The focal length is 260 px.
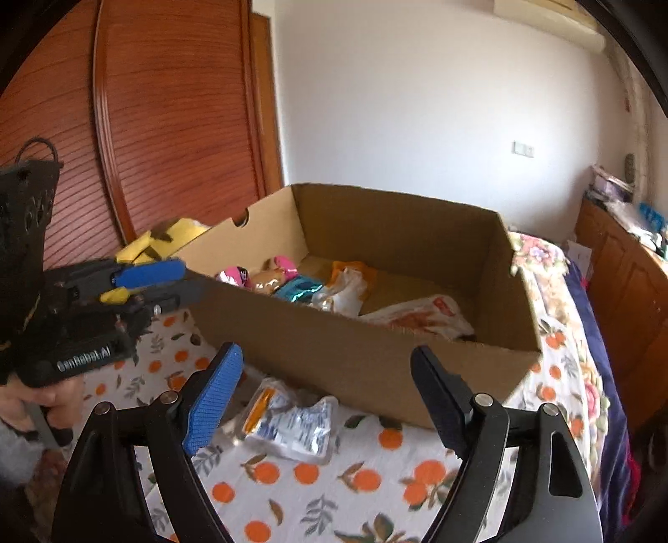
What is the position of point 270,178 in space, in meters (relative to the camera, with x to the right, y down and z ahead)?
(-0.477, -0.825, 2.008)

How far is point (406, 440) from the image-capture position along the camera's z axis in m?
0.181

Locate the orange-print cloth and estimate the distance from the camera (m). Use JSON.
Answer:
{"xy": [368, 485], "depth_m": 0.152}

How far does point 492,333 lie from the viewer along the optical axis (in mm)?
196

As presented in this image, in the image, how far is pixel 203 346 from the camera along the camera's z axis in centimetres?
28.0

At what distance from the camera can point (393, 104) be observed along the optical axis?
1511mm

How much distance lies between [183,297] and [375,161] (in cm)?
196.7

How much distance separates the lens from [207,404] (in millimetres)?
75

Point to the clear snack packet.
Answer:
[292, 422]

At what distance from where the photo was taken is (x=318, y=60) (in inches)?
58.79

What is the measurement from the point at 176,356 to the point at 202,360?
1.57 inches

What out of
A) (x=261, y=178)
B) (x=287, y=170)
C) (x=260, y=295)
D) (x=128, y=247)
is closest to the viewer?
(x=260, y=295)

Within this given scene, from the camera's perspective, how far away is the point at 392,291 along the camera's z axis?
1.141ft

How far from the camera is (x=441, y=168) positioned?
1638mm

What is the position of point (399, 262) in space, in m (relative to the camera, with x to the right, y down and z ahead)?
(0.106, -0.021, 0.367)

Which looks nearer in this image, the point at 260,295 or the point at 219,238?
the point at 260,295

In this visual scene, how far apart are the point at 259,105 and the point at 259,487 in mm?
1300

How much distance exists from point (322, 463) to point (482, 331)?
0.200 meters

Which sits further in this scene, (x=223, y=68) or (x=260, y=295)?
(x=223, y=68)
